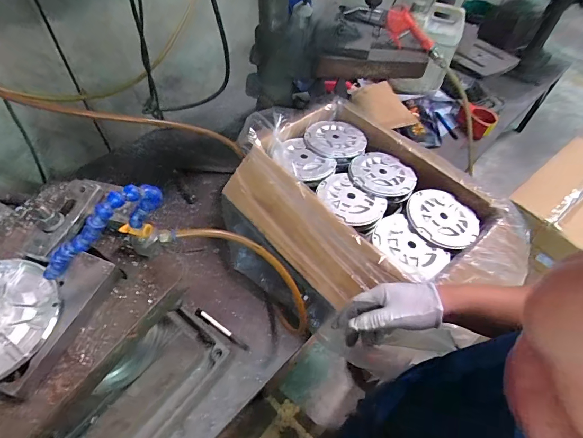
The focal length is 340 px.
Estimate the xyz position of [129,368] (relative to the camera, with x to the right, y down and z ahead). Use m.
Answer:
(-0.269, 0.248, 0.561)

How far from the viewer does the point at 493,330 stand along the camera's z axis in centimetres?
43.4

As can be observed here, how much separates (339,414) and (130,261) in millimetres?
1039

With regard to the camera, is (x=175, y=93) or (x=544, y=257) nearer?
(x=544, y=257)

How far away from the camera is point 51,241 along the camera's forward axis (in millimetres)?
398

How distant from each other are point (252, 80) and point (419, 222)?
60.9cm

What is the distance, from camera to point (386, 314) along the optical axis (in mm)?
436

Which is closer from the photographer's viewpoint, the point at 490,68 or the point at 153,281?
the point at 153,281

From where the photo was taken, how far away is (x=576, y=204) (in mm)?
904

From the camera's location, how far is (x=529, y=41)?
1532 mm

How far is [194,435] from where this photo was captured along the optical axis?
588 mm

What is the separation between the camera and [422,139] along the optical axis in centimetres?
101.9

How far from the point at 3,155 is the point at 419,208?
1.120m

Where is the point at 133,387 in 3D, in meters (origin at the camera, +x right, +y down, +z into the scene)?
(-0.263, 0.280, 0.562)

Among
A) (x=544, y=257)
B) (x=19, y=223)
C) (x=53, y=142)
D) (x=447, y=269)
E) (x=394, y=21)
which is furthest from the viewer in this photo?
(x=53, y=142)

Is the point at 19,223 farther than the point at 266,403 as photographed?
No

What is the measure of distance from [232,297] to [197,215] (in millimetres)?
253

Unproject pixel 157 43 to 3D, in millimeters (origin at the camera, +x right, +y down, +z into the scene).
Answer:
(-474, -617, 1195)

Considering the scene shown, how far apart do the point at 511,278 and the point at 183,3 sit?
116.8 centimetres

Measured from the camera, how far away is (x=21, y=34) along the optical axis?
82.9 centimetres

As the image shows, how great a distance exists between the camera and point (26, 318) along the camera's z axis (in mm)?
353

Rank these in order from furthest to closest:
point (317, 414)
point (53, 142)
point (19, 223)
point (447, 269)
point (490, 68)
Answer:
point (490, 68), point (317, 414), point (53, 142), point (447, 269), point (19, 223)

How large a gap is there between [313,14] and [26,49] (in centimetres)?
72.5
